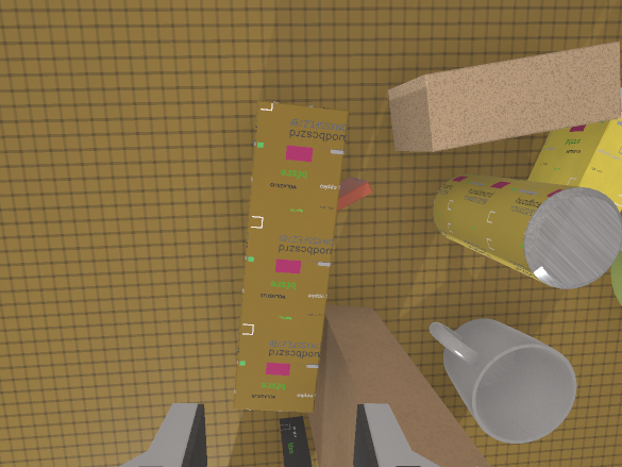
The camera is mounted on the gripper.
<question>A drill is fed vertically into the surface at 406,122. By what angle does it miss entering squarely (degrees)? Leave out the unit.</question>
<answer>90</answer>
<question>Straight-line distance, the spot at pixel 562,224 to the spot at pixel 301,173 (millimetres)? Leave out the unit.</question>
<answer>134</answer>
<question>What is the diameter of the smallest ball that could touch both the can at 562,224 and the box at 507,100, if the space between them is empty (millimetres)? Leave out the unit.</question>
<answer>26</answer>
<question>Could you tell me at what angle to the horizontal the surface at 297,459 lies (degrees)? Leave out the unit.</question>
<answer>90</answer>
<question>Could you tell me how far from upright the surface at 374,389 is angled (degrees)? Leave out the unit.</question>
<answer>0</answer>
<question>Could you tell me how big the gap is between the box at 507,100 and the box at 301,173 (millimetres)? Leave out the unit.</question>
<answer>52</answer>
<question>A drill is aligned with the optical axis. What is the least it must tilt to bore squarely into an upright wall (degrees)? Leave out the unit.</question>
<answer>78</answer>
